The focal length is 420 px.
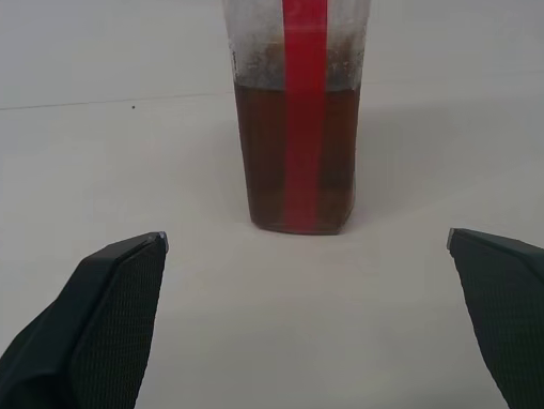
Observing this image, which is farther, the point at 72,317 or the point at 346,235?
the point at 346,235

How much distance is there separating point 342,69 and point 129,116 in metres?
0.16

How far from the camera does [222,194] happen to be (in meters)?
0.20

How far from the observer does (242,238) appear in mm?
185

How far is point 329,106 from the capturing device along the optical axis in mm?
151

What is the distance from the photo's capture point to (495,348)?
8.1 centimetres

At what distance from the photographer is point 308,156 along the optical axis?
0.16m

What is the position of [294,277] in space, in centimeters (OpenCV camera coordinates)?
(0.9, 2.9, 16.8)

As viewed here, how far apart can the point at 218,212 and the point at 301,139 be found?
0.197ft

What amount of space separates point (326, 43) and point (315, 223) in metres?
0.07

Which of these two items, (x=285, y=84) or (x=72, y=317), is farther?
(x=285, y=84)

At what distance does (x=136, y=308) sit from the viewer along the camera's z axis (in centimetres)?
8.0

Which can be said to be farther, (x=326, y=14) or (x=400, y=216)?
(x=400, y=216)

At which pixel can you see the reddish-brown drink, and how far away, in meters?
(277,158), 0.163 meters

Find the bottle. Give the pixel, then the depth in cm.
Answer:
(305, 89), 14.8 cm

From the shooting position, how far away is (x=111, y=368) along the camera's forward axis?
0.07m

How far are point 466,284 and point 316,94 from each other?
0.08m

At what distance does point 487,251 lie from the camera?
0.279 feet

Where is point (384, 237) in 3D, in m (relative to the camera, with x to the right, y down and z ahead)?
(0.048, 0.014, 0.181)
